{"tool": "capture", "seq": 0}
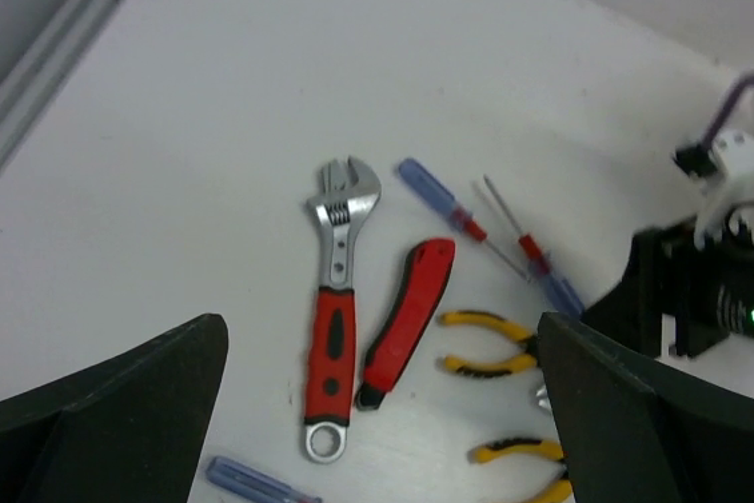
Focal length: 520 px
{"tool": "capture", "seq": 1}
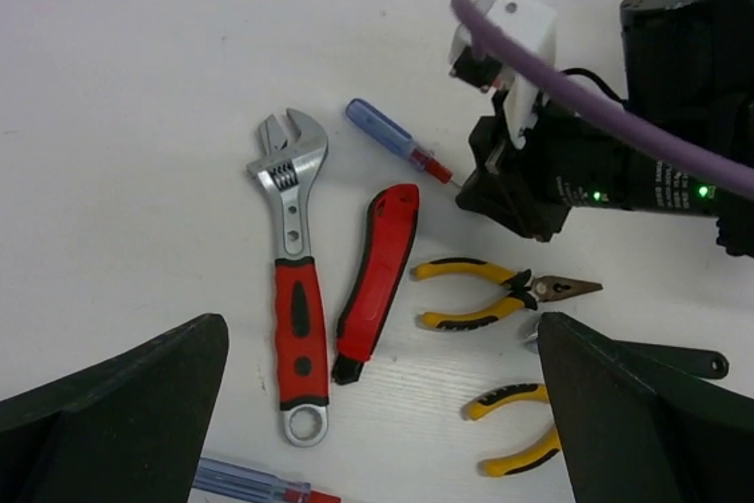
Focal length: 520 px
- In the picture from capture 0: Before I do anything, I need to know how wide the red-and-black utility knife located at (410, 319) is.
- 30 millimetres or so.
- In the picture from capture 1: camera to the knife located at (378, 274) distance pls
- It's 383 millimetres away.
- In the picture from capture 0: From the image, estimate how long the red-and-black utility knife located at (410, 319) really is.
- Around 153 millimetres long.
